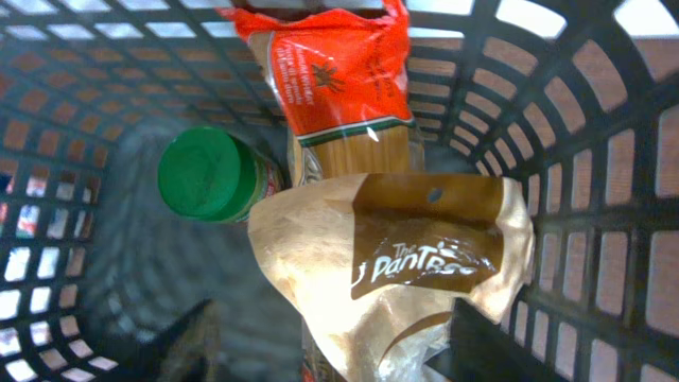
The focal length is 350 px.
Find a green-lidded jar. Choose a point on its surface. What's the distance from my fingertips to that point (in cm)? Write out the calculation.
Where the fingertips would meet: at (335, 316), depth ≈ 9.5 cm
Green-lidded jar: at (218, 176), depth ≈ 22.7 cm
Ahead = object depth − fingertip depth = 22.7 − 9.5 = 13.2 cm
Right of the fingertips ≈ -7.8 cm
Down from the fingertips ≈ -4.4 cm
Total distance = √(ahead² + right² + down²) = √(13.2² + (-7.8)² + (-4.4)²) = 16.0 cm
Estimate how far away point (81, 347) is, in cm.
31.4
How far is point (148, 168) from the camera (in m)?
0.347
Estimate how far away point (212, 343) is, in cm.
8.8
